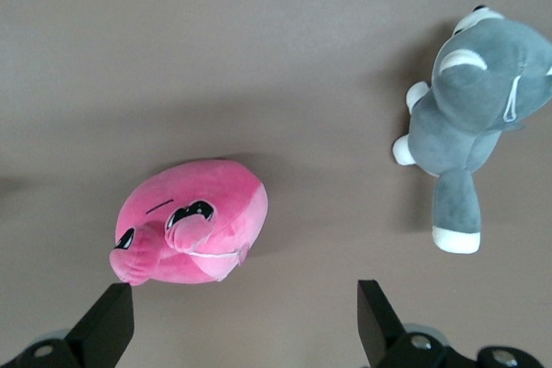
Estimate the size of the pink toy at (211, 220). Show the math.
Actual size ≈ 16.4 cm
Endpoints: (117, 224), (263, 219)
Apparent size = √((263 - 117)² + (224 - 219)²) = 146 px
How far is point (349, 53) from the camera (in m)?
0.490
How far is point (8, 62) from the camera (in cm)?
49.4
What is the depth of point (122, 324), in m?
0.141
